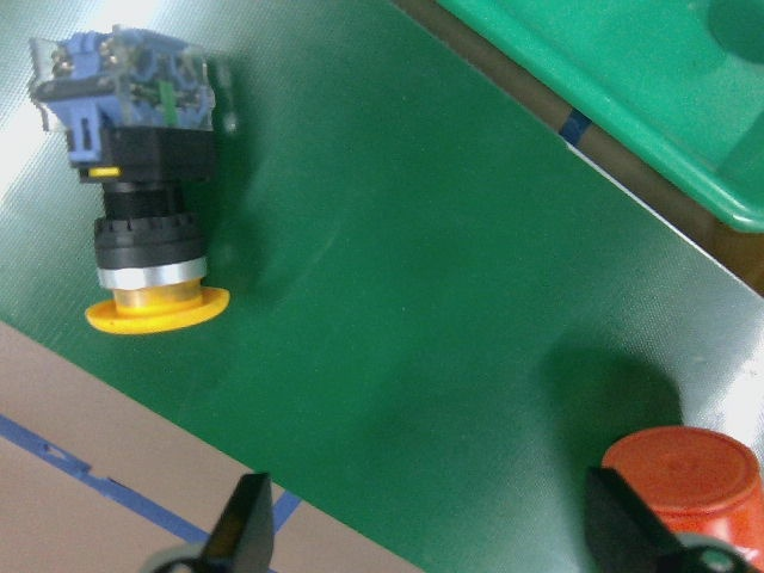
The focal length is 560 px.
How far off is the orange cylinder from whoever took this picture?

0.166 m

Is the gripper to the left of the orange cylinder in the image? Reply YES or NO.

YES

